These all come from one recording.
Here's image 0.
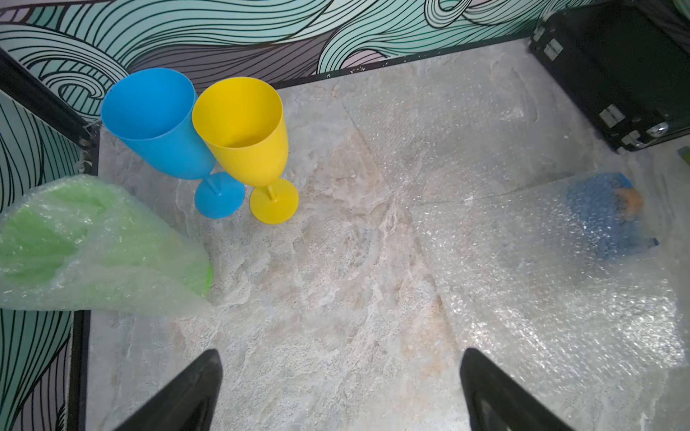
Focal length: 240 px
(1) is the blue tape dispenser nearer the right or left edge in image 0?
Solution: Right
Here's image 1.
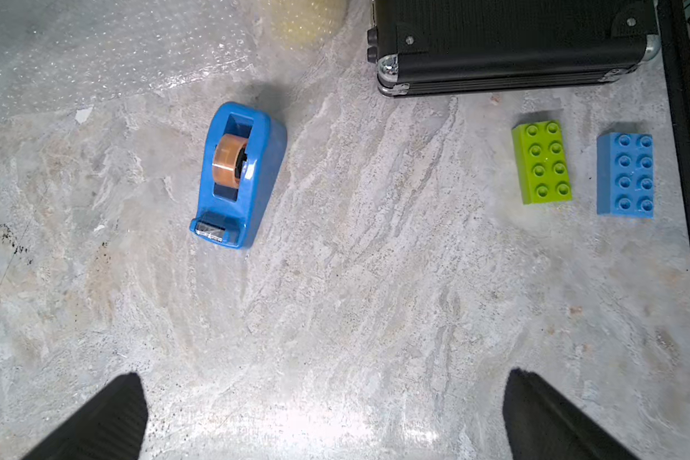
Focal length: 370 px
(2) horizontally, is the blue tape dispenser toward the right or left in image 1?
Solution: Left
